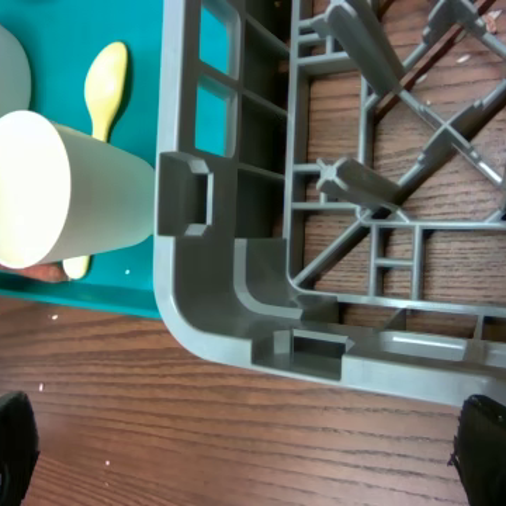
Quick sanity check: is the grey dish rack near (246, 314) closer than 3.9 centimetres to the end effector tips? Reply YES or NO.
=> NO
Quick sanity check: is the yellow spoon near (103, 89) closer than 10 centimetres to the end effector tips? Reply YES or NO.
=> NO
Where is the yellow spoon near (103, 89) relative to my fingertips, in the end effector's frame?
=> left: 9.3 centimetres, then up: 4.4 centimetres, then forward: 23.8 centimetres
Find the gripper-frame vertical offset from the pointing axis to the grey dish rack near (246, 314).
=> down: 2.7 centimetres
